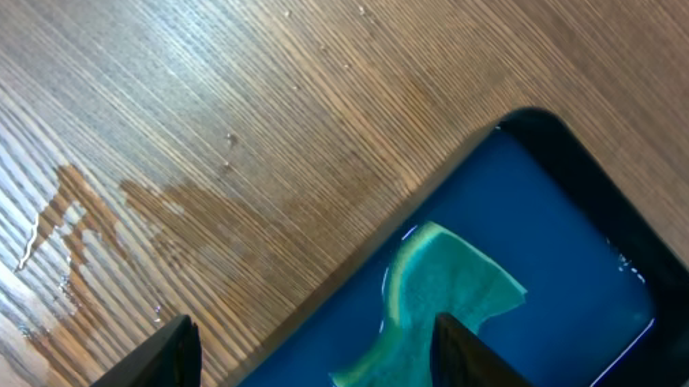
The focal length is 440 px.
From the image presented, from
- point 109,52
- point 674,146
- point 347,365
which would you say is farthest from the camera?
point 674,146

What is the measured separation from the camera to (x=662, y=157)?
30.0 cm

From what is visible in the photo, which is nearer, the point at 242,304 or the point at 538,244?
the point at 242,304

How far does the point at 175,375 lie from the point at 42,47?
229 mm

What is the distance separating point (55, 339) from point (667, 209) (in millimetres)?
389

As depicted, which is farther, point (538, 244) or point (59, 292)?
point (538, 244)

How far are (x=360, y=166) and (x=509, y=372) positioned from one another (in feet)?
0.654

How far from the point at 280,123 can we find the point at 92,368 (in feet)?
0.585

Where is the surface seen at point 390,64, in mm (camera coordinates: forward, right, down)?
(263, 27, -77)

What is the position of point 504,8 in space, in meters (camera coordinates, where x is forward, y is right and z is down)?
(0.274, 0.097, -0.113)

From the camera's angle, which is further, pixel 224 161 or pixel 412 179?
pixel 412 179

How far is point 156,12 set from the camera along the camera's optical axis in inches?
9.32

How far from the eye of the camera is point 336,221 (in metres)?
0.264

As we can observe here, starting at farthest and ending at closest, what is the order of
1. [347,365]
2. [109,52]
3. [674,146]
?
[674,146], [347,365], [109,52]

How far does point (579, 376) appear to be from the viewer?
0.295m

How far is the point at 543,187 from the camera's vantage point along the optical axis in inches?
11.03

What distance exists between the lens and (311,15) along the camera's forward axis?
0.829ft

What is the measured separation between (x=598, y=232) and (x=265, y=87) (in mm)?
224

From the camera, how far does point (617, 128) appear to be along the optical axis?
0.960 ft

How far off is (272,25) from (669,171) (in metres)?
0.272

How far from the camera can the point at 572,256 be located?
287 mm

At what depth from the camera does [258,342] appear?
0.261m

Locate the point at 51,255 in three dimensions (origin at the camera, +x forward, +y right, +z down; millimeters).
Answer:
(237, -165, 35)
